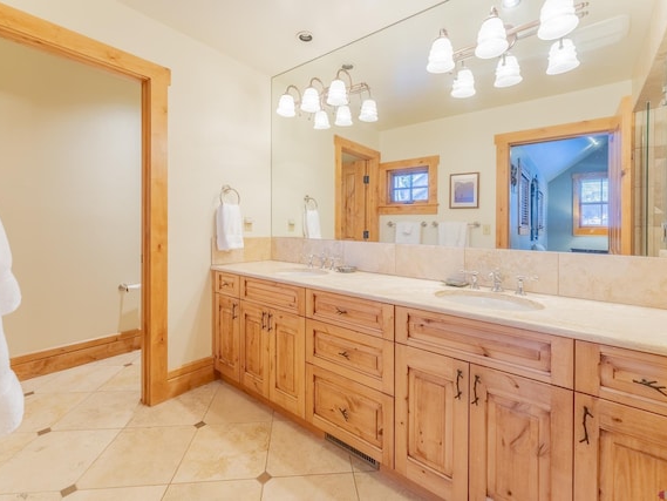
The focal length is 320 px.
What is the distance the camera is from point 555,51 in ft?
5.00

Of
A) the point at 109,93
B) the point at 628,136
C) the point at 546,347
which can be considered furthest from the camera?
the point at 109,93

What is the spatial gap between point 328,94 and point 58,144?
219cm

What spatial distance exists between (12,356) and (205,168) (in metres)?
1.98

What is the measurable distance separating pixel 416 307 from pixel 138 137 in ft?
9.83

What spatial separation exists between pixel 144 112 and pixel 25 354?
2.03 metres

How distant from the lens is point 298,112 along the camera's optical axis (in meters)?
2.70

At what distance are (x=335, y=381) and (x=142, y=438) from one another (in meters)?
1.15

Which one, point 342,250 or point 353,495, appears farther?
point 342,250

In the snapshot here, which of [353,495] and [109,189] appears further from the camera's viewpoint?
[109,189]

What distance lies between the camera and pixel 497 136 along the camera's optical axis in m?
1.73

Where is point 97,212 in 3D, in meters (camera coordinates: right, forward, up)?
(-2.05, 2.78, 0.33)

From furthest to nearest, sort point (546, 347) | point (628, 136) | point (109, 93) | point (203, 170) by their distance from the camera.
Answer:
point (109, 93), point (203, 170), point (628, 136), point (546, 347)

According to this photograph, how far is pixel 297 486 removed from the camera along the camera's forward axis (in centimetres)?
145

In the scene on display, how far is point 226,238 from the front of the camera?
7.98ft

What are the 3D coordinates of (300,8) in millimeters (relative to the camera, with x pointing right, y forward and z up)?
(-198, 1925, 1448)

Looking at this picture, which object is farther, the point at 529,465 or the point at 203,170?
the point at 203,170

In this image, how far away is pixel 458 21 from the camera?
5.93 feet

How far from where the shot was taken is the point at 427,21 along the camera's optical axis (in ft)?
6.27

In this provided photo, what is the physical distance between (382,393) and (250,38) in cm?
241

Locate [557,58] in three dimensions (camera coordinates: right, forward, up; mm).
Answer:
(1058, 1526, 909)

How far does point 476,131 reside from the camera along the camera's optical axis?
180 centimetres

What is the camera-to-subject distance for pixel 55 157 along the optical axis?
8.33 ft
